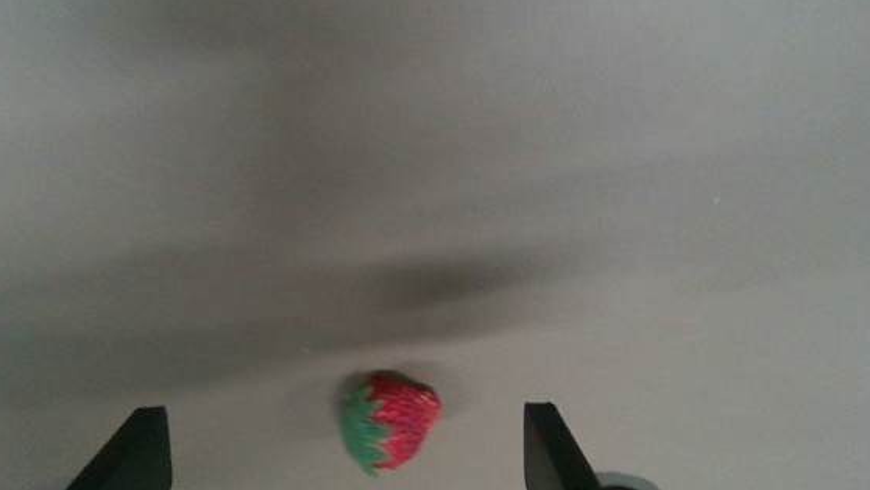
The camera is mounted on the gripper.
(1) Is the strawberry positioned less than 100mm from the arm's fingertips? (Y/N)
Solution: Y
